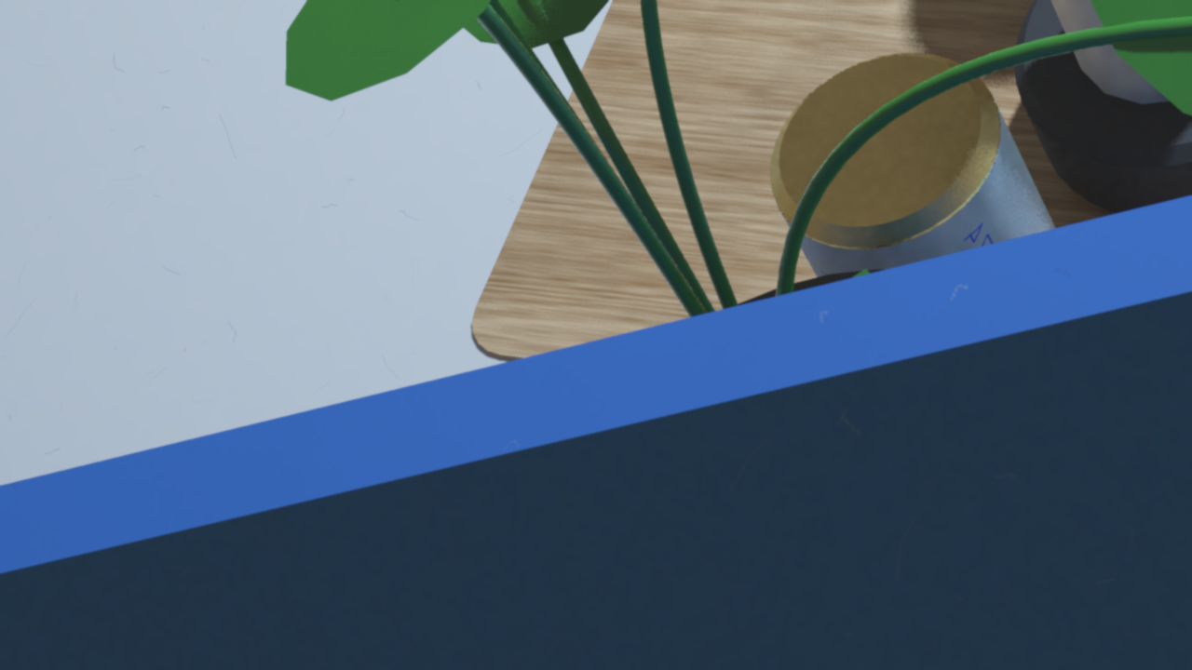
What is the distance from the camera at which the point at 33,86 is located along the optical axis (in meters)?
1.44

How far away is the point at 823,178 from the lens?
36.03 inches

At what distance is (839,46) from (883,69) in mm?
178

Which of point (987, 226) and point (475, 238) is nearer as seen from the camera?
point (987, 226)

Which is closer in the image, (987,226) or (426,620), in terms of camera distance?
(426,620)

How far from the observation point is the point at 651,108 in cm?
132.7

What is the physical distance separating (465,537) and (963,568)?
3.64 inches

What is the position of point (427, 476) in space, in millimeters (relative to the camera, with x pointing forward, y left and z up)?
(729, 30, -25)

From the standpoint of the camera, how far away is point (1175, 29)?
84.5 centimetres

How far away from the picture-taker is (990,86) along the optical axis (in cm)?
128.0

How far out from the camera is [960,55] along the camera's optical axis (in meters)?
1.29

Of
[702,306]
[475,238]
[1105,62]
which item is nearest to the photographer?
[702,306]

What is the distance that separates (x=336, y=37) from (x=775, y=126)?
50.5cm

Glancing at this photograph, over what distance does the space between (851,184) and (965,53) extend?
0.19 meters

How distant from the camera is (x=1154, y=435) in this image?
28.47 inches

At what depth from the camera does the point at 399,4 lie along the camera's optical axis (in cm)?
80.7

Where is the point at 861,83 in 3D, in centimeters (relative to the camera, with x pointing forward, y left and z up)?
(113.6, -7.4, 7.0)

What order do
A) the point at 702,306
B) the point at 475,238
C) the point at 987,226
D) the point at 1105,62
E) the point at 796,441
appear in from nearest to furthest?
the point at 796,441 < the point at 702,306 < the point at 987,226 < the point at 1105,62 < the point at 475,238

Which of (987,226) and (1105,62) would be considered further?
(1105,62)

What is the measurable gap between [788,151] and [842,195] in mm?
25

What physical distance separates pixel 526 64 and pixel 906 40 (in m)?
0.44

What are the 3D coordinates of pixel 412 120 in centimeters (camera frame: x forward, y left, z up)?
(136.5, 6.1, 7.1)

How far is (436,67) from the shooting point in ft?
4.51
